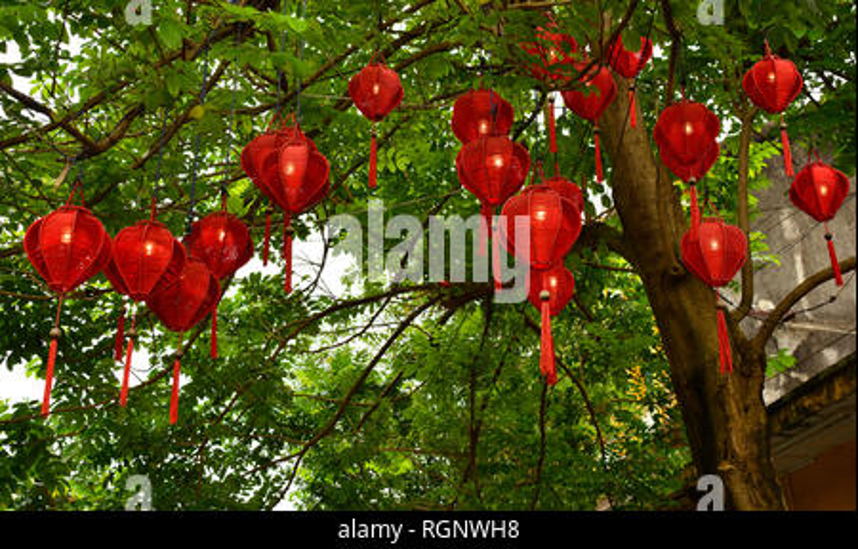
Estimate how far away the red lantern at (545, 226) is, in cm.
292.2
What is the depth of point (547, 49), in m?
3.611
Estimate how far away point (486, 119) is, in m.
3.652
